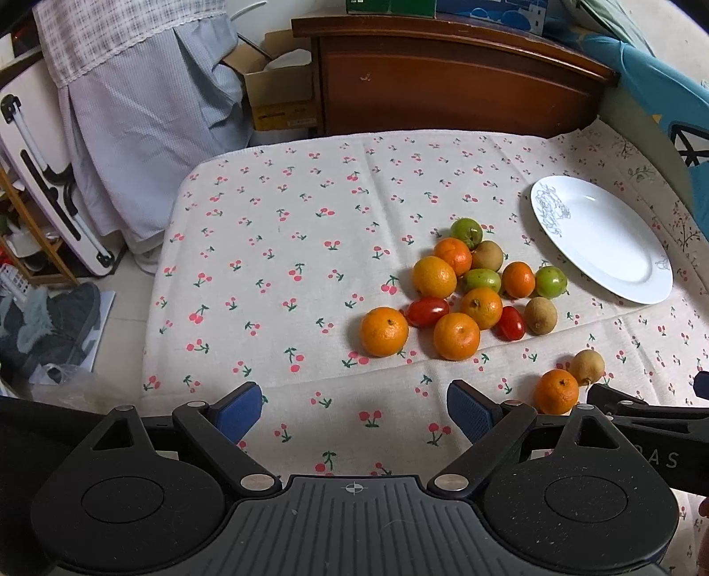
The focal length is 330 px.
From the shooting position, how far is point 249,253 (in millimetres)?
283

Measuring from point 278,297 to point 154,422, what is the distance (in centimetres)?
17.6

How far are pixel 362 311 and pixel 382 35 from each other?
372 millimetres

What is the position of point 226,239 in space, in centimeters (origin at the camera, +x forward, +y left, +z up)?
(29.3, 12.2, 6.3)

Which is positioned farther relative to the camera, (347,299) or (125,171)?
(125,171)

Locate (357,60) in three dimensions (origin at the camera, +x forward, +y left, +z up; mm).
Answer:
(363, -2, 338)

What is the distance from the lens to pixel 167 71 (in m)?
0.378

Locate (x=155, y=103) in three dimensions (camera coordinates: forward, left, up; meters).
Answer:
(0.411, 0.344, 0.348)

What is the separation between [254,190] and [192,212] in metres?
0.072

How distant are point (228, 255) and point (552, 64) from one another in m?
0.504

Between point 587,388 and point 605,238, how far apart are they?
20.6cm

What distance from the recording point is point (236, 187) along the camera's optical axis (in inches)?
13.40

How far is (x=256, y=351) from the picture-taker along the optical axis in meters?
0.229

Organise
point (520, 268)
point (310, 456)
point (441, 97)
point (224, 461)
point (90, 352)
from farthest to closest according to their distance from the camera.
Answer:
point (90, 352)
point (441, 97)
point (520, 268)
point (310, 456)
point (224, 461)

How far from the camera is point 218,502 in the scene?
0.170ft

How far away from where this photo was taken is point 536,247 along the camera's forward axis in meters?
0.290

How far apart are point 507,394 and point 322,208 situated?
23.7cm

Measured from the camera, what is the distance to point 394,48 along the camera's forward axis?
34.5 centimetres

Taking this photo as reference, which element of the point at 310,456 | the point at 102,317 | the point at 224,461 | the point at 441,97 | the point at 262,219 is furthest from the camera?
the point at 102,317

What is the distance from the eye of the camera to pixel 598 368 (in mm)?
189

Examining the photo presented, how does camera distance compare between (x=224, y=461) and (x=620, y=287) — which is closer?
(x=224, y=461)

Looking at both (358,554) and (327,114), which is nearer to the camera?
(358,554)

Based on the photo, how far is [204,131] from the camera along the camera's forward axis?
48.7 centimetres
